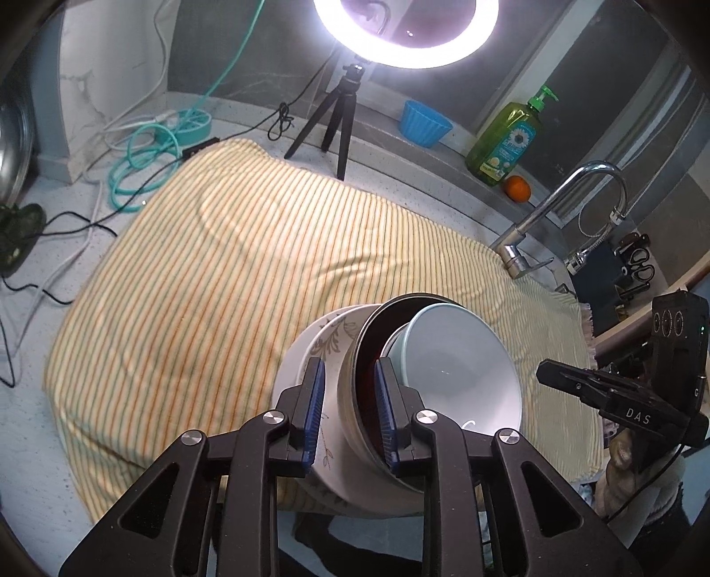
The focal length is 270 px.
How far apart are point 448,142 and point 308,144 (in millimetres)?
335

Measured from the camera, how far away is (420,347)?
0.155m

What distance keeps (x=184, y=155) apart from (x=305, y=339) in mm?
352

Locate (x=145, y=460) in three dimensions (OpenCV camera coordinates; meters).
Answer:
(-0.169, 0.137, 0.145)

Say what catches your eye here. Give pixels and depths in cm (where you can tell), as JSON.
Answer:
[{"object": "white plate", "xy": [289, 373], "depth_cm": 20.4}, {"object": "pale blue bowl", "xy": [457, 360], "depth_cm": 16.5}, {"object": "blue cup", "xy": [423, 121], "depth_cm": 43.4}, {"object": "ring light tripod", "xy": [335, 120]}, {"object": "striped cloth", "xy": [221, 266], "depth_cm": 25.9}, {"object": "orange", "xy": [517, 189], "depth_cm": 52.5}]

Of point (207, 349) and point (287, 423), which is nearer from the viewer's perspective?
point (287, 423)

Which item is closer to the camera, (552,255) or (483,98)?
(483,98)

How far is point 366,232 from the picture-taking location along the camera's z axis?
359mm

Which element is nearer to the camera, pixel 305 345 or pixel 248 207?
pixel 305 345

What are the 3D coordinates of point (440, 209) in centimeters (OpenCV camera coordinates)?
(19.4, -18.2, 54.2)

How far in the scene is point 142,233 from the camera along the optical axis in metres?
0.237

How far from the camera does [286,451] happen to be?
0.226 ft

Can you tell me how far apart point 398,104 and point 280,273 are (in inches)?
19.64

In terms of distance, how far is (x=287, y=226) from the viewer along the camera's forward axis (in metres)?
0.314

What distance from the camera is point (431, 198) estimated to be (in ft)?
1.814

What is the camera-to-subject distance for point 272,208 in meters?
0.321

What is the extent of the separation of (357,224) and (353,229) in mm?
14

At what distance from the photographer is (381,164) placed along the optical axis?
510mm
